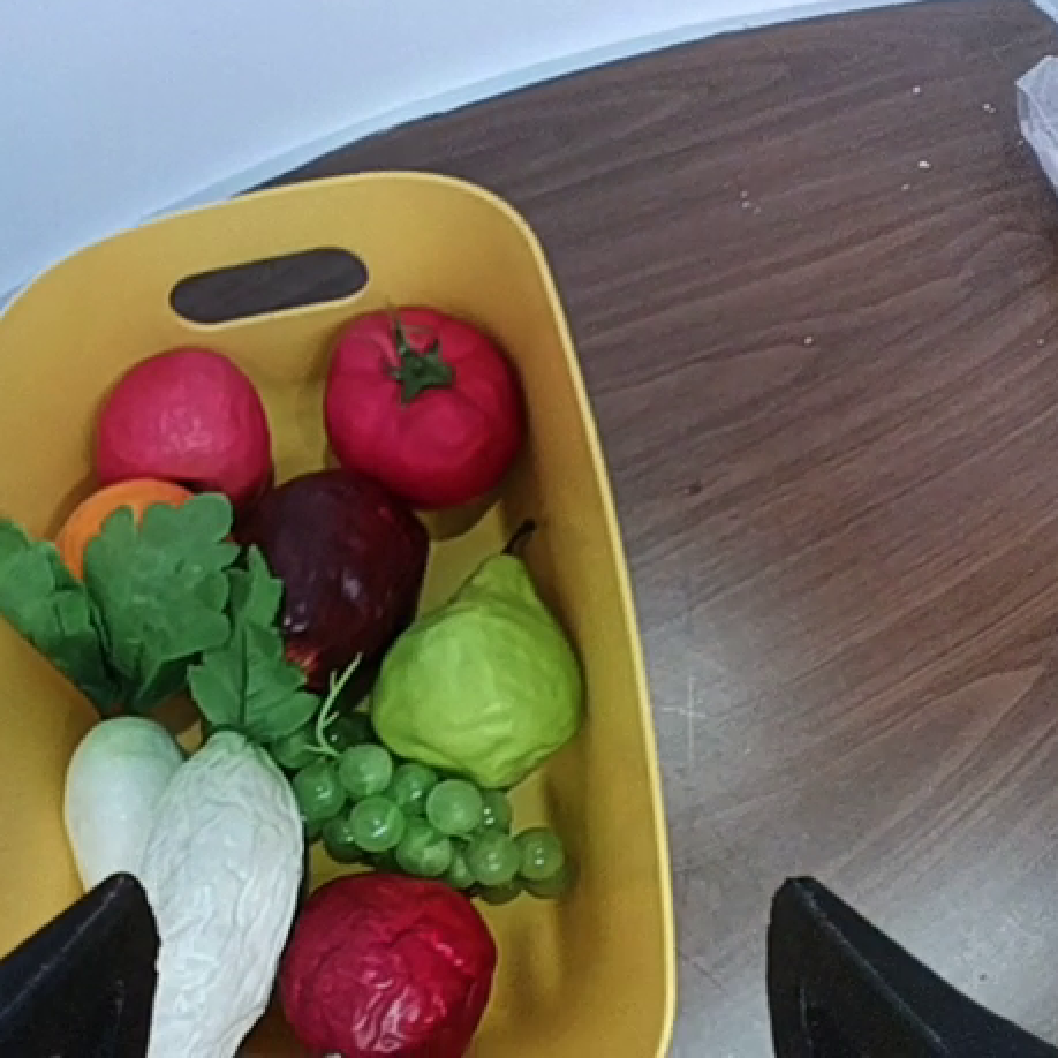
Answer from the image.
1. If someone blew on the pink-red fruit located at [180, 420] from the side facing away from the middle of the photo, which way would it drift in the image, left or right?
right
2. If the tomato located at [425, 402] were spun around to face directly away from the pink-red fruit located at [180, 420], which side of the picture would it be facing, left or right?
right
3. When the dark purple fruit located at [344, 556] is dragged toward the photo's centre, which side of it leads, right or left?
right
4. Sweeping upward from the bottom border of the picture, would the tomato located at [425, 402] be reached before the red cabbage?
no
5. Suppose the photo fades out column by column, beginning on the left. Is the dark purple fruit located at [344, 556] gone before the middle of the picture?
yes
